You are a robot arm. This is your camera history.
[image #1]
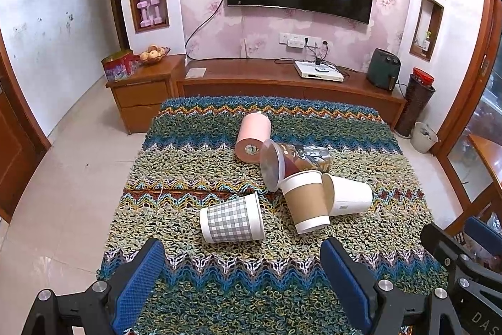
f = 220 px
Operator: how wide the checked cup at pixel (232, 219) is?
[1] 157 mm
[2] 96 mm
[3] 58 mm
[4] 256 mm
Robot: [3] 58 mm
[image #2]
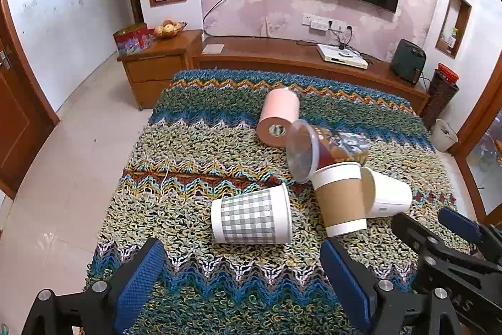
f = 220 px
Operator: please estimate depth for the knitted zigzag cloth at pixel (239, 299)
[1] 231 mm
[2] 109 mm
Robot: [1] 231 mm
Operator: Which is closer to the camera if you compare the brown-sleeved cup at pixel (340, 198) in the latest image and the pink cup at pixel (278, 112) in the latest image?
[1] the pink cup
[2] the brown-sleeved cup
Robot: [2] the brown-sleeved cup
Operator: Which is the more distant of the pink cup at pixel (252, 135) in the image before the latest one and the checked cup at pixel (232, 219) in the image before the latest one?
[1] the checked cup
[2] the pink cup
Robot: [2] the pink cup
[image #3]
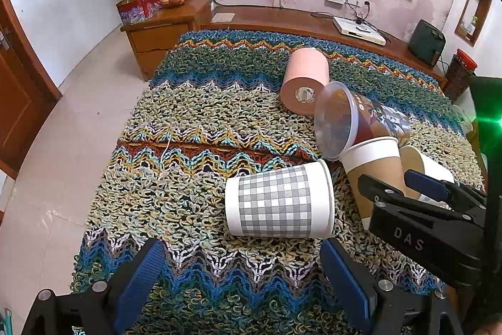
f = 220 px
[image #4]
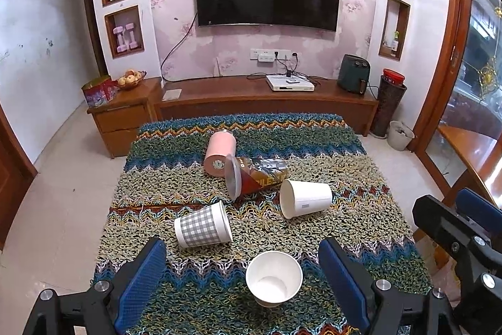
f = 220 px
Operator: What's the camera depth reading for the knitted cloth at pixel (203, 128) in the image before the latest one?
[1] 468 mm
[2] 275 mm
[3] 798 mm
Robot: [2] 275 mm
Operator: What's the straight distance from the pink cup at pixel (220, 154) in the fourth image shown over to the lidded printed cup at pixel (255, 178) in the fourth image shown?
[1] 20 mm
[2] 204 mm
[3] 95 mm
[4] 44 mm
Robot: [3] 95 mm
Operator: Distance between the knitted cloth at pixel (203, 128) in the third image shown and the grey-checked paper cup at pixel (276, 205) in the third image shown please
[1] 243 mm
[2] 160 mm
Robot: [2] 160 mm
